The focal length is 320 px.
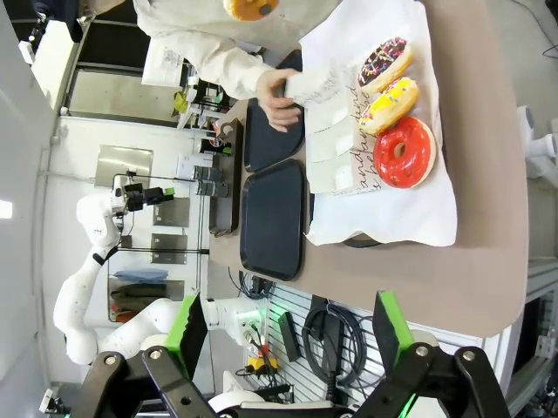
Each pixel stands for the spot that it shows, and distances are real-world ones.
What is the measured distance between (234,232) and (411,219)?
2.383ft

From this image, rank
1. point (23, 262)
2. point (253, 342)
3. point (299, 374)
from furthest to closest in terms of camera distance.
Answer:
point (23, 262), point (253, 342), point (299, 374)

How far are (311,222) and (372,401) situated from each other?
522mm

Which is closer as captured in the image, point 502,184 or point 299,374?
point 502,184

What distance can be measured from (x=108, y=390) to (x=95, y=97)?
478.1cm

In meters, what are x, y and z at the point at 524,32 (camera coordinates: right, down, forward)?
(0.836, -0.624, 0.703)

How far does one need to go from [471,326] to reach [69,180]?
453.2cm

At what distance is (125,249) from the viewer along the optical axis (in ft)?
12.669

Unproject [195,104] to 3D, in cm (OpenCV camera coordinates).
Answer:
(-78.0, -102.6, 274.6)

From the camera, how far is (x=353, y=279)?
19.29 inches

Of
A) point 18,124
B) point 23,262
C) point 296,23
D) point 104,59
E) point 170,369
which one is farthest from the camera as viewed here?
point 104,59

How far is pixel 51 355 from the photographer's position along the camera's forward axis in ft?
10.898

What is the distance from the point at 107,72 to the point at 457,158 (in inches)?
190.38

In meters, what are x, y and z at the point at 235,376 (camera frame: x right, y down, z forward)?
(-0.166, 0.611, 1.080)

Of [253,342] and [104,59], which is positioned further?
[104,59]

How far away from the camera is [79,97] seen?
3634 mm

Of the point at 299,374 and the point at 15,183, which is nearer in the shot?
the point at 299,374

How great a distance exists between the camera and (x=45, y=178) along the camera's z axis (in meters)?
3.402

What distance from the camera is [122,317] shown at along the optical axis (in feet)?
12.340

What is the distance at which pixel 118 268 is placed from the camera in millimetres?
3801

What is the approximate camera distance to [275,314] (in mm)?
1033

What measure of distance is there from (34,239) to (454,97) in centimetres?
448.1

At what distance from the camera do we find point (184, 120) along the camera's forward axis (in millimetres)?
2923
